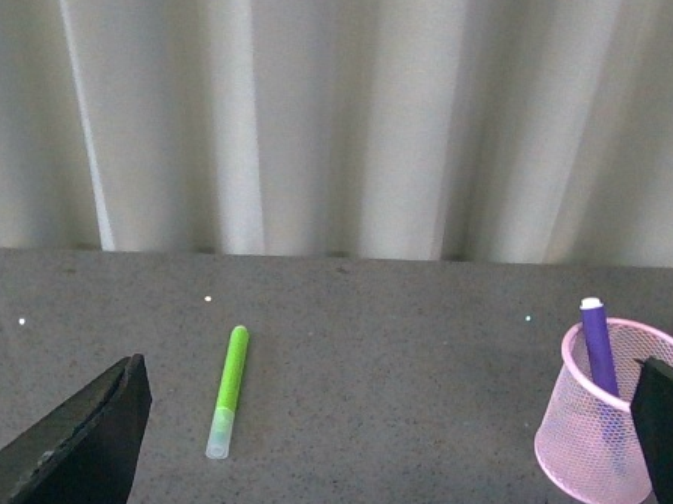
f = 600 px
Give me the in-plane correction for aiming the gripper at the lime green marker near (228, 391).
87 millimetres to the left, then 252 millimetres down

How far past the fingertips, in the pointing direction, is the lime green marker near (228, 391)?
269 millimetres

